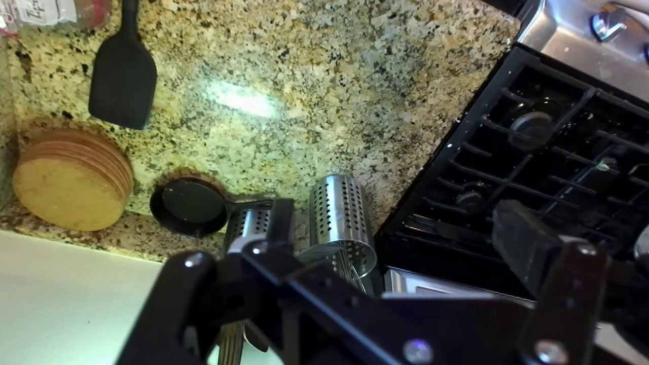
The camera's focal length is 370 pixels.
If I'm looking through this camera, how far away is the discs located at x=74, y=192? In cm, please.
approx. 65.4 cm
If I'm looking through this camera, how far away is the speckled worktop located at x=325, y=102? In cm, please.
approx. 66.0 cm
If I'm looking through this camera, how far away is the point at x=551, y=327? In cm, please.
approx. 7.5 cm
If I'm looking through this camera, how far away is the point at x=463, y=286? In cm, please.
approx. 85.0 cm
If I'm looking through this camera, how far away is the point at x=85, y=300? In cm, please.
approx. 65.2 cm
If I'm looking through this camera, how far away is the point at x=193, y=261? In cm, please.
approx. 10.5 cm
